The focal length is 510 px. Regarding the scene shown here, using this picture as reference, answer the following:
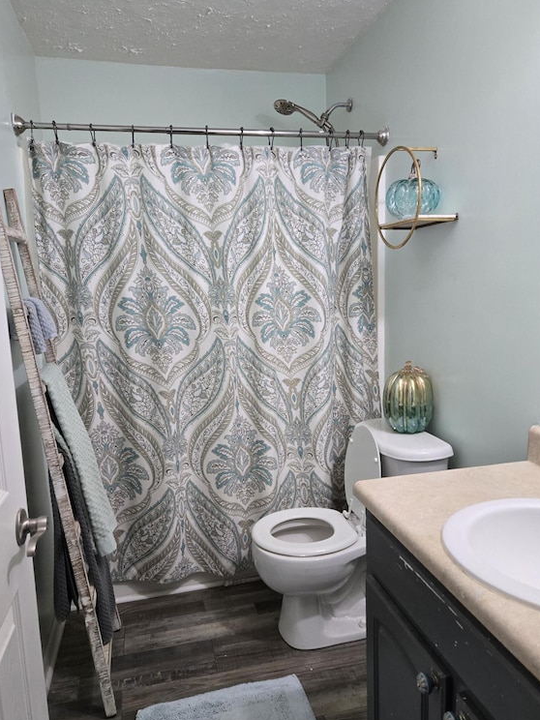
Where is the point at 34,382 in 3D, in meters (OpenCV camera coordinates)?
(-0.67, 0.06, 1.45)

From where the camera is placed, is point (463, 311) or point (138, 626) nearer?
point (463, 311)

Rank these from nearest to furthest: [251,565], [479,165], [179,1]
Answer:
[479,165] < [179,1] < [251,565]

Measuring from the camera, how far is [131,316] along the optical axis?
206 centimetres

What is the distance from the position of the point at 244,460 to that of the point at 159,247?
3.21 feet

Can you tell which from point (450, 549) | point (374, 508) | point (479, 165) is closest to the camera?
point (450, 549)

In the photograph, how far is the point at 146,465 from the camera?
7.09 ft

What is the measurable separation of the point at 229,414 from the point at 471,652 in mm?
1467

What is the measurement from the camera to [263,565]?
1.85m

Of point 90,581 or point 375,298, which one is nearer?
point 90,581

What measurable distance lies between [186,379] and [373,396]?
2.74 ft

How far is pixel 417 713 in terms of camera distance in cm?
106

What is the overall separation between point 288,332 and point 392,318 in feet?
1.47

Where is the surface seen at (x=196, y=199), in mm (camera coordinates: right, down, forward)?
(-295, -648, 2064)

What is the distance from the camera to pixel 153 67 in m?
2.47

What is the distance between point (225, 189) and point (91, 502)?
4.23 feet

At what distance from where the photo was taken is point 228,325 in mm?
2157

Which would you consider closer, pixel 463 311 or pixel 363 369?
pixel 463 311

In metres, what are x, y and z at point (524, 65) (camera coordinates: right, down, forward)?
(0.67, -0.78, 1.34)

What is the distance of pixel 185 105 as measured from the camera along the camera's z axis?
253cm

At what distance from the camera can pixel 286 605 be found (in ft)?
6.43

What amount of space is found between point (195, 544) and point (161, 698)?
2.12 feet

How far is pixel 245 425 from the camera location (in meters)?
2.24
